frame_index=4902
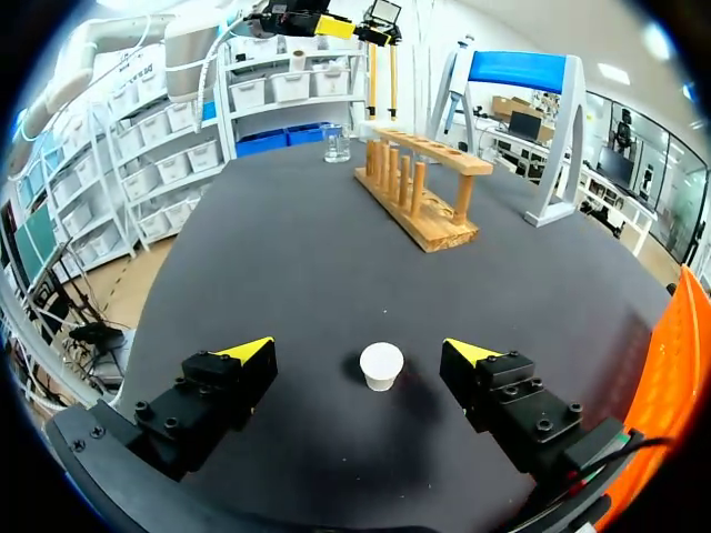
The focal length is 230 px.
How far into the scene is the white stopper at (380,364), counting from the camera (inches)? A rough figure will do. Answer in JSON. {"result_in": 4}
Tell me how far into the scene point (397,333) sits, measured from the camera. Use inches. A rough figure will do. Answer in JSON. {"result_in": 6}
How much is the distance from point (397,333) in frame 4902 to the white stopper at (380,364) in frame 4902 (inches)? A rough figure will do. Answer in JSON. {"result_in": 2}
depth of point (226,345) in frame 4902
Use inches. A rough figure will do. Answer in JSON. {"result_in": 6}
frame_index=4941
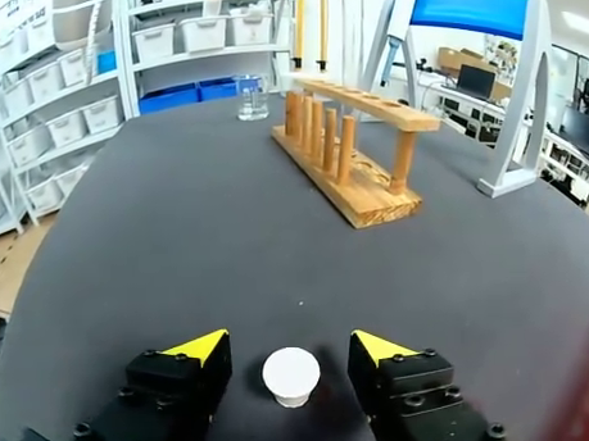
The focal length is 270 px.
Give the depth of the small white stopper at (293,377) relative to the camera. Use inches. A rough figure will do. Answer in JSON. {"result_in": 4}
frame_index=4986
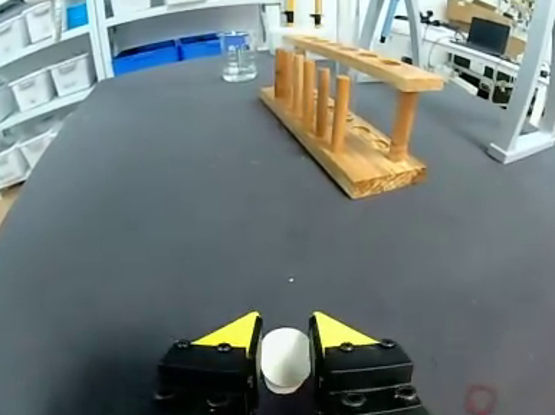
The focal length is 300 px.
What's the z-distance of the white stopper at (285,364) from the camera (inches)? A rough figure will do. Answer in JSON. {"result_in": 4}
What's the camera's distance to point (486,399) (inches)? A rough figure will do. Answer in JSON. {"result_in": 4}
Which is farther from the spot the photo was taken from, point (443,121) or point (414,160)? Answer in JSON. {"result": "point (443,121)"}
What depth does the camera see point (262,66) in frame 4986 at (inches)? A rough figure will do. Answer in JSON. {"result_in": 22}
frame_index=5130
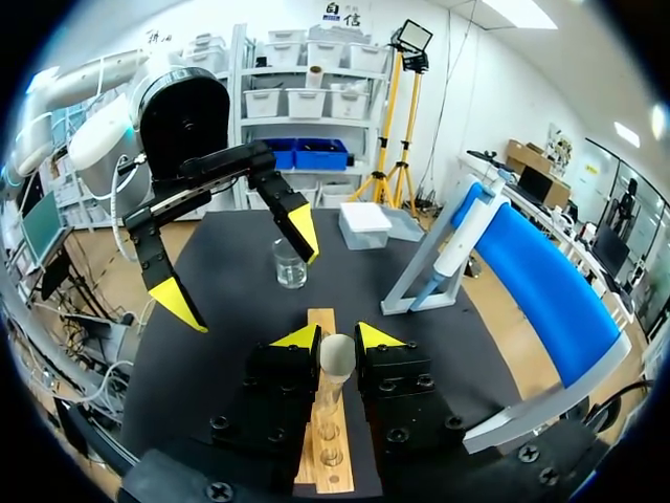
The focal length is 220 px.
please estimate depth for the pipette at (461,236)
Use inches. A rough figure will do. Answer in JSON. {"result_in": 9}
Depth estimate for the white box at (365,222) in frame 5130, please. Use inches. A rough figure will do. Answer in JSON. {"result_in": 21}
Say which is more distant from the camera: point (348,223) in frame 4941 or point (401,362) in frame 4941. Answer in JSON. {"result": "point (348,223) in frame 4941"}
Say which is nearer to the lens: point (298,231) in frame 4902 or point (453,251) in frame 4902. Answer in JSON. {"result": "point (453,251) in frame 4902"}
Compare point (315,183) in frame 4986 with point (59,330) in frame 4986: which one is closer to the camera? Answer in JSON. {"result": "point (59,330) in frame 4986"}
